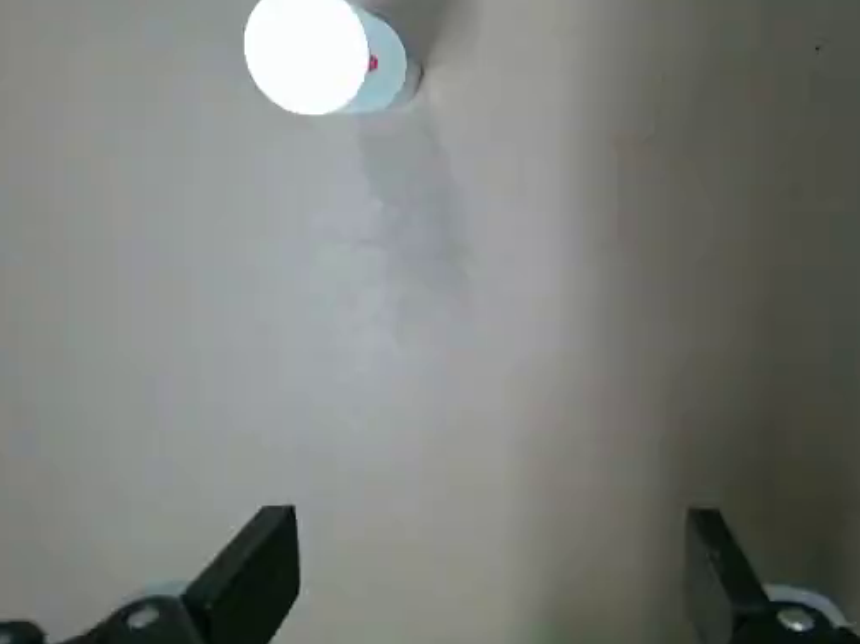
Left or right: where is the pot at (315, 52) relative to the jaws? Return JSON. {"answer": "left"}
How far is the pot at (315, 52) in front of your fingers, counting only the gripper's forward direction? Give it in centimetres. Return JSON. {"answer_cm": 17.6}
